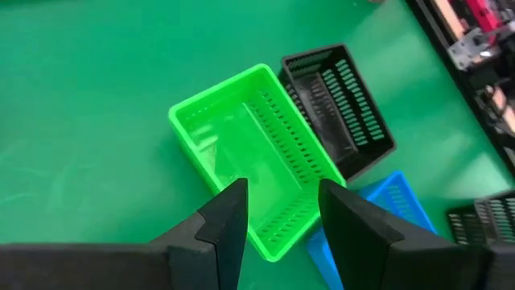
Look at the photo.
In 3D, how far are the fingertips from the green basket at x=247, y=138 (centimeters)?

approx. 19.1 cm

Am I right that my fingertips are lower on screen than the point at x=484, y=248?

nope

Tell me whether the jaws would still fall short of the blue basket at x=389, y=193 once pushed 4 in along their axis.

yep

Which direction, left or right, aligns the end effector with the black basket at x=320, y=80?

right

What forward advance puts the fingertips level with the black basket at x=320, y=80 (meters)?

approx. 0.283 m

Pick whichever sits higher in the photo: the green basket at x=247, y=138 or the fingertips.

the green basket at x=247, y=138

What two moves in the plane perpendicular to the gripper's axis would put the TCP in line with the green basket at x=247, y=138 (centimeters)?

2.5 cm left, 3.6 cm down

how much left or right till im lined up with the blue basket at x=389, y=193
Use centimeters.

15.7 cm right

